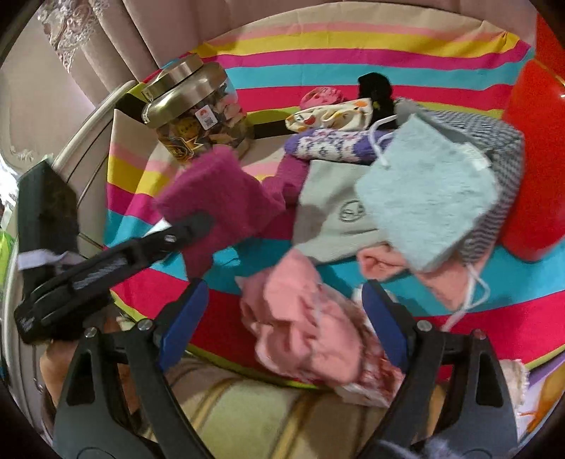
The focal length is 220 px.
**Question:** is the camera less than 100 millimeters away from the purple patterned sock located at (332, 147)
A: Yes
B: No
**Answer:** B

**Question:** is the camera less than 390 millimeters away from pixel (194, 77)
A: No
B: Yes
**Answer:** B

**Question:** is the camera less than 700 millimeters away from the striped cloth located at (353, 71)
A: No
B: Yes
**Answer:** B

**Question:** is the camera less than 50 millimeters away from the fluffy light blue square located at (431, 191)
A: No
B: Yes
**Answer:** A

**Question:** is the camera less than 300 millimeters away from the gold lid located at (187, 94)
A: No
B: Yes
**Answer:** B

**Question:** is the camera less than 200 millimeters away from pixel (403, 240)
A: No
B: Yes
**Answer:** B

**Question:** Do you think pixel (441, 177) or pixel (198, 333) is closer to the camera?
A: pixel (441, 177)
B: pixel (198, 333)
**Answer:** A

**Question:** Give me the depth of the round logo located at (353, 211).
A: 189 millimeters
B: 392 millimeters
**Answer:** A

